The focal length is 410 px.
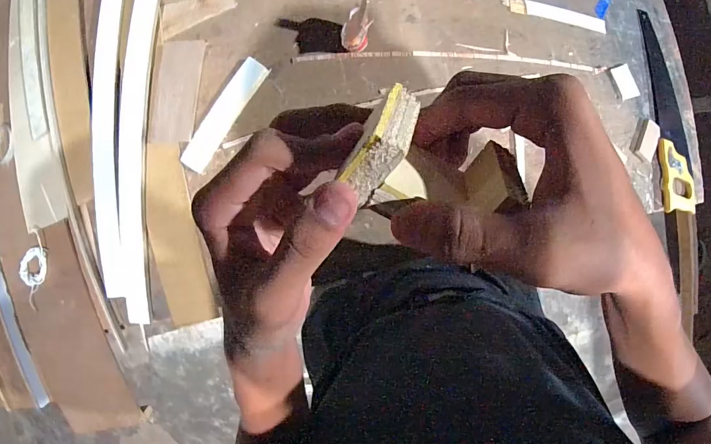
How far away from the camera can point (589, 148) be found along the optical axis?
0.14 metres

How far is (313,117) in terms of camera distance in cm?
20.0

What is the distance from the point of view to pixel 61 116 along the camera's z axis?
0.55m

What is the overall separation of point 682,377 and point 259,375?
0.28m

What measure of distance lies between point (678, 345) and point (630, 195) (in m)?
0.11

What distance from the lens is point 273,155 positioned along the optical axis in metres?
0.17

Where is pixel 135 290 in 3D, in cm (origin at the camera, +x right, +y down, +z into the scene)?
(-36.9, 10.2, 60.4)

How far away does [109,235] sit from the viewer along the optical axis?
588 millimetres

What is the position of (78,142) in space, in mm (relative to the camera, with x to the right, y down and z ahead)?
(-466, -152, 571)

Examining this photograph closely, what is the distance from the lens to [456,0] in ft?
1.94

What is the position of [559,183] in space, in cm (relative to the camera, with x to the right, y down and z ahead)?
(7.6, -1.7, 14.0)

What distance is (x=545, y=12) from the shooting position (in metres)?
0.58

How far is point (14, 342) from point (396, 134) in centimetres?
85.8

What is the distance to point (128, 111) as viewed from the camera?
0.56 meters

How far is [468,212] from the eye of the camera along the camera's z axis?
0.14 meters
